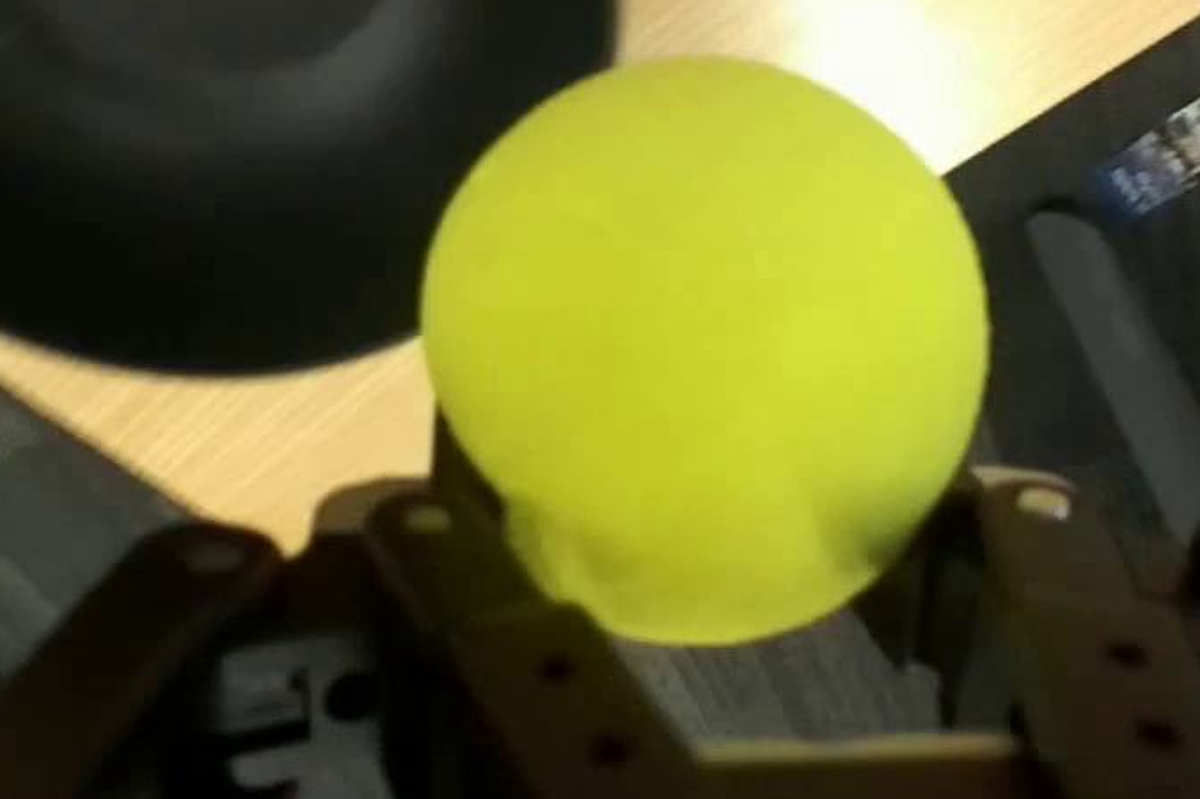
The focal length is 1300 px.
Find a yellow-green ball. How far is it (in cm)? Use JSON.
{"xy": [702, 316], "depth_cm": 12.8}
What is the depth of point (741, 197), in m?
0.129
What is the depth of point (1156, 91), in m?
1.005
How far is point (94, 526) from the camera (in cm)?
146.3
